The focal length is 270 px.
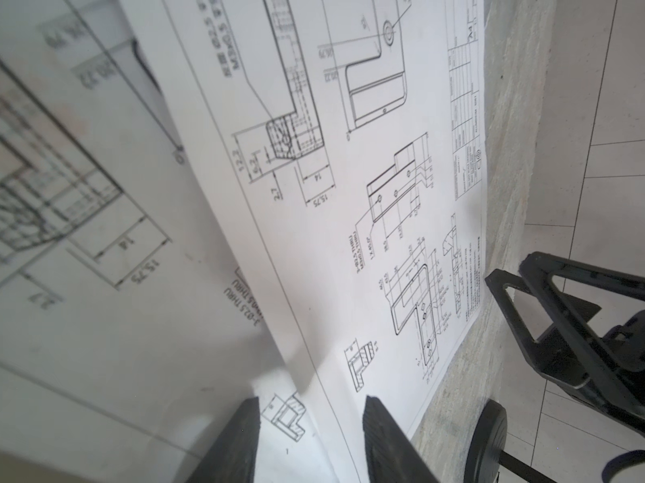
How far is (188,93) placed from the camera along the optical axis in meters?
0.068

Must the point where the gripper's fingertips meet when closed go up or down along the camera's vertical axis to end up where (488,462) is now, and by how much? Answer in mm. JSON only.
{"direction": "down", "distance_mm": 197}

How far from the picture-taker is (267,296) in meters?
0.091

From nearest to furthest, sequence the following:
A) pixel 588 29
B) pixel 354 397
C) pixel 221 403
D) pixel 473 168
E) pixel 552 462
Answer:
pixel 221 403
pixel 354 397
pixel 473 168
pixel 588 29
pixel 552 462

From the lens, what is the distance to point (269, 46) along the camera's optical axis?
0.081 m

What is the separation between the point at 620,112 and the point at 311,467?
1.608ft

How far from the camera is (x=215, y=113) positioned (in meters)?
0.072

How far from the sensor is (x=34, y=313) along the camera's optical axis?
0.052 m

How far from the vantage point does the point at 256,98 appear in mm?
80

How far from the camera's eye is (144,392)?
6.7 cm

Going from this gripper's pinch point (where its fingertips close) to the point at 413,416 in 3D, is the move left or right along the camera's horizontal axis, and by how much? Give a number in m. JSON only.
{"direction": "right", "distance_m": 0.068}

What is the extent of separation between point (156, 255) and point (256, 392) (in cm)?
5.6

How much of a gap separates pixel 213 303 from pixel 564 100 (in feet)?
1.631

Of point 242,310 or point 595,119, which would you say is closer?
point 242,310

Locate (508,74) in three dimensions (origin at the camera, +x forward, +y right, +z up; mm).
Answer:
(237, 154, 130)

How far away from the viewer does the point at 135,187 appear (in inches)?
2.44

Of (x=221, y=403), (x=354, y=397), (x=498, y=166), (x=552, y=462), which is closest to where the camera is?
(x=221, y=403)

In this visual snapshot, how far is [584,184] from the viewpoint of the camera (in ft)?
1.220

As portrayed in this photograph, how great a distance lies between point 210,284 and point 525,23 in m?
0.331

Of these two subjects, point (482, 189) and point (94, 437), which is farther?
point (482, 189)

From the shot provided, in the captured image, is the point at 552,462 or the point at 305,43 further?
the point at 552,462

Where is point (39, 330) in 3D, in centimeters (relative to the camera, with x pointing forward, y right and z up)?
(5.3, -5.9, -1.7)

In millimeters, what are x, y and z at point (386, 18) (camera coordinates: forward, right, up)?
(116, 26, 85)

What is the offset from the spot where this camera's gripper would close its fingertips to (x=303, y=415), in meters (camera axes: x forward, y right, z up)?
(0.018, -0.004, -0.013)

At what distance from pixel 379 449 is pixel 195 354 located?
0.059 m

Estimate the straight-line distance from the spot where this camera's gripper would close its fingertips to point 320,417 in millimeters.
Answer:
31

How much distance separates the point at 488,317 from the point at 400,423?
0.598 ft
